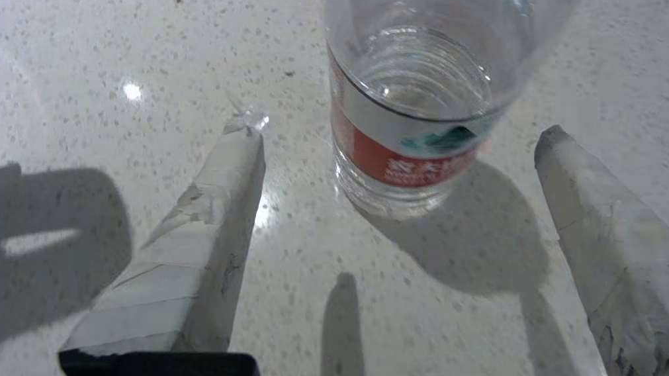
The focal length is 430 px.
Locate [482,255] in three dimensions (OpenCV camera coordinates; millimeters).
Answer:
(77, 35, 217)

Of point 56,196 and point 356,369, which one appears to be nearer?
point 356,369

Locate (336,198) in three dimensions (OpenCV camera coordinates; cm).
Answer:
(0.2, 0.6, 22.6)

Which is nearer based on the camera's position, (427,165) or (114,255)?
(427,165)

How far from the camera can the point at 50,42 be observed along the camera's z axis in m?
0.257

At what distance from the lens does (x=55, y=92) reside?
0.247 m

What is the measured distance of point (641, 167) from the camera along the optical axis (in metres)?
0.229

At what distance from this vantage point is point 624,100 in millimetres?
241

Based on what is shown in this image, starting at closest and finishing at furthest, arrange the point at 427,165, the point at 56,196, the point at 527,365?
the point at 427,165
the point at 527,365
the point at 56,196

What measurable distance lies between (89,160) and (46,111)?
40mm

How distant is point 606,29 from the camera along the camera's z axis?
25.5 centimetres

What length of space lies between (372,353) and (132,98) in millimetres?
187

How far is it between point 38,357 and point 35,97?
0.136 meters

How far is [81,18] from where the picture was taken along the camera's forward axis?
10.28 inches

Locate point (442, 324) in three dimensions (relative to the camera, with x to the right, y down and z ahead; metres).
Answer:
(0.054, 0.066, 0.208)

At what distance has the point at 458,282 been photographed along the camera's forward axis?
0.213m

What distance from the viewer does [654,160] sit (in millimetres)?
230

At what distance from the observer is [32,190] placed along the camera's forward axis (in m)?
0.231

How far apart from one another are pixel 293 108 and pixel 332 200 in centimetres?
5.8

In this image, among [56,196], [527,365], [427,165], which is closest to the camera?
[427,165]

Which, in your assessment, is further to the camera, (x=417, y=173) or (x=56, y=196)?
(x=56, y=196)

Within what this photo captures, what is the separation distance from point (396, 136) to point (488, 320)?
126 millimetres
